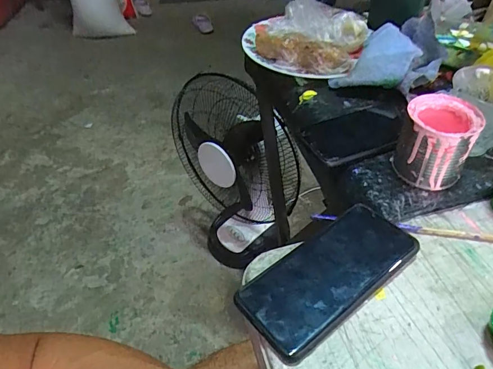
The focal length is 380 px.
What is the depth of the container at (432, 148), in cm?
40.3
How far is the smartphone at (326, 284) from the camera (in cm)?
33.3
